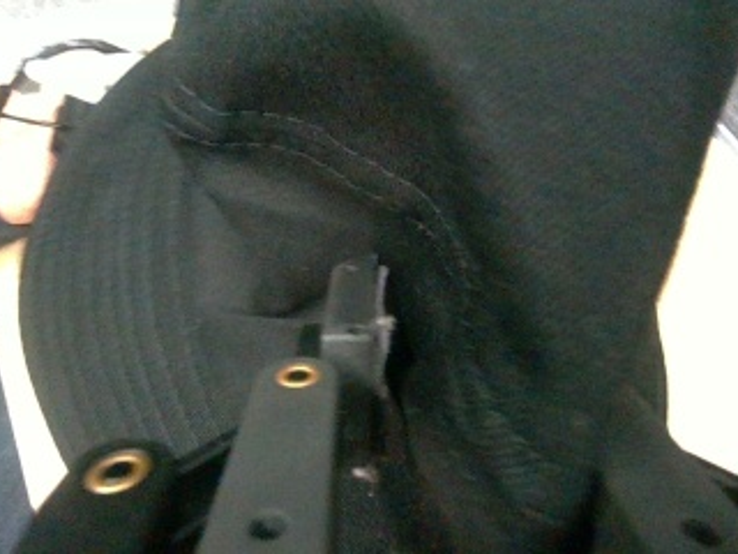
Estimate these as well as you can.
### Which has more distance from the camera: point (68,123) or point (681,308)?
Point (681,308) is the more distant one.

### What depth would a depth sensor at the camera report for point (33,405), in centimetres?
It's 34.7 cm away.

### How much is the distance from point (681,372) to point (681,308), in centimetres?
5.2 cm

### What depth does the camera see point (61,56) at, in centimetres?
It's about 30.9 cm away.

